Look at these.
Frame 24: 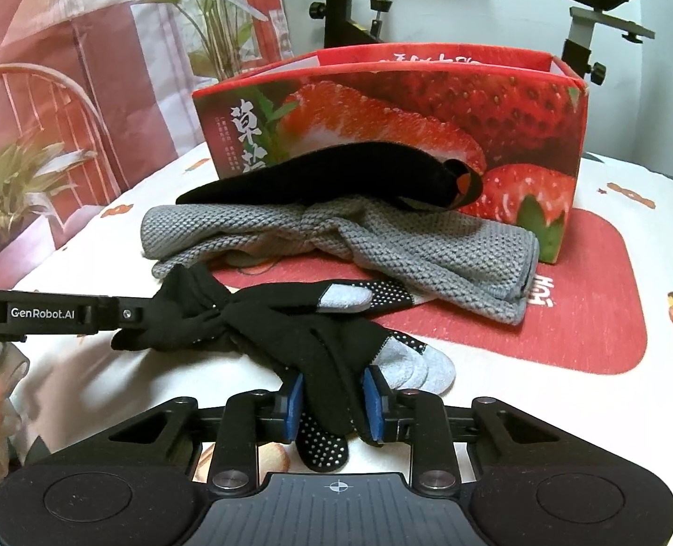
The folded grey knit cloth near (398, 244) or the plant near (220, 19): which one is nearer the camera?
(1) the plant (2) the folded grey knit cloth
(2)
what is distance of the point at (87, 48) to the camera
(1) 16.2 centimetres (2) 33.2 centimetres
(2)
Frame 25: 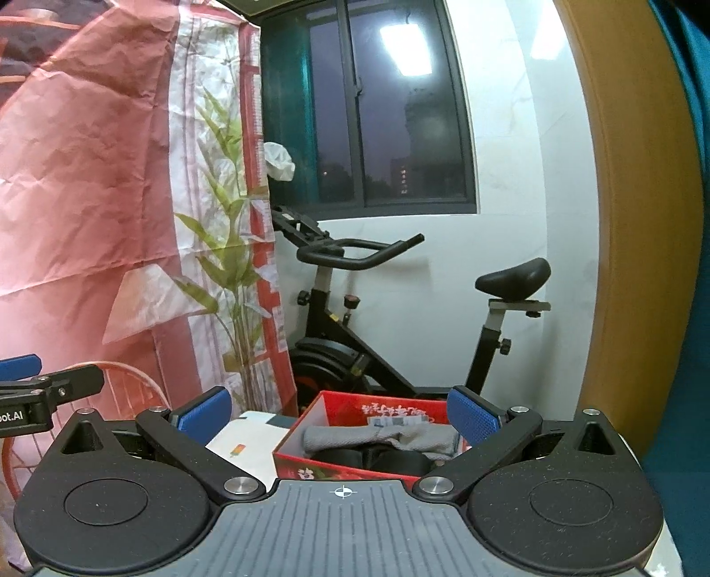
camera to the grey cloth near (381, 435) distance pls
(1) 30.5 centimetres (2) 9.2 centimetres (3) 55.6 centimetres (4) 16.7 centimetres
(3)
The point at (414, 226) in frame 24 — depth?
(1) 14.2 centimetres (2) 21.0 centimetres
(2)
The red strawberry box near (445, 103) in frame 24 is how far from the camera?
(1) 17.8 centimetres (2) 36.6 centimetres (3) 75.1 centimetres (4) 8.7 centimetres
(1)
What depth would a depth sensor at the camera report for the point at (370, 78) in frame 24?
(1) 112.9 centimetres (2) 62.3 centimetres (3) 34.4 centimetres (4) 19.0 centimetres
(4)
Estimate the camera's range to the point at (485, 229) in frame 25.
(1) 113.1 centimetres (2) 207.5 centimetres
(1)
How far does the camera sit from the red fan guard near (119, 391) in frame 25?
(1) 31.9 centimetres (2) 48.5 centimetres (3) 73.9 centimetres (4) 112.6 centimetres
(2)
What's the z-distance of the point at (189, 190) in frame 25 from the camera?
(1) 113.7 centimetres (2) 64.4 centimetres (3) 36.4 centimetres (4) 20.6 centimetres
(2)
